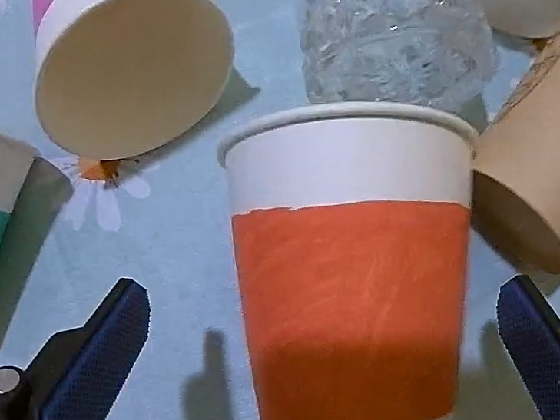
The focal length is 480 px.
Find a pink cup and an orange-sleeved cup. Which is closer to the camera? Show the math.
Pink cup: at (131, 49), depth ≈ 14.0 cm
Orange-sleeved cup: at (349, 198), depth ≈ 10.7 cm
Depths: 10.7 < 14.0
Answer: orange-sleeved cup
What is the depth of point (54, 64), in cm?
12.5
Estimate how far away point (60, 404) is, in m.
0.066
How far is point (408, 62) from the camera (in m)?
0.142
